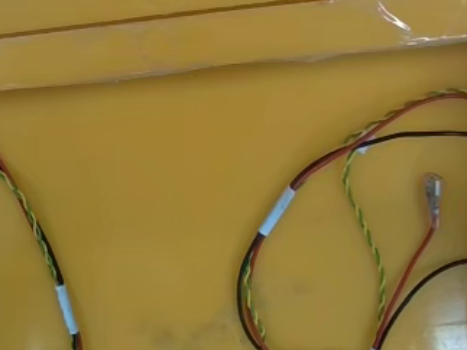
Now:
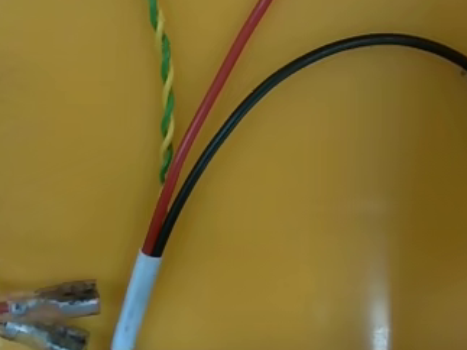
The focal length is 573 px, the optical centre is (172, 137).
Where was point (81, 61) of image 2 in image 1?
[348, 278]
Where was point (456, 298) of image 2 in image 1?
out of view
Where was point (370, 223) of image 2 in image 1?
[466, 330]
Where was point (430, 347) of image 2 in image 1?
out of view
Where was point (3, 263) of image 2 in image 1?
out of view
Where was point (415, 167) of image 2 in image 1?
out of view
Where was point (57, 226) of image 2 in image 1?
[335, 340]
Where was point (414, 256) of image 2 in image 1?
out of view
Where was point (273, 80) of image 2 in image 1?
[424, 280]
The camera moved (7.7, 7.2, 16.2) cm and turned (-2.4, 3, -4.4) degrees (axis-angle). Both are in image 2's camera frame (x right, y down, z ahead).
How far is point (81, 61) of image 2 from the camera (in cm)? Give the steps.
Match in image 1: (348, 278)
Lens distortion: small
With the camera's turn undone = (348, 278) rotated by (2.4, -3, 4.4) degrees = (304, 263)
Disparity in x = 304 - 81 = 223 px
Pixels from centre = 304 - 172 = 132 px
Depth = (focal length * move right - pixels from centre * move ahead) / disparity = (573 * 7.7 - 132 * 16.2) / 223 = (4412.1 - 2138.4) / 223 = 2273.7 / 223 = 10.2 cm
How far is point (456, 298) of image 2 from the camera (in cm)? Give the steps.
Match in image 1: out of view, so can't triangulate
Depth ~ 11.6 cm
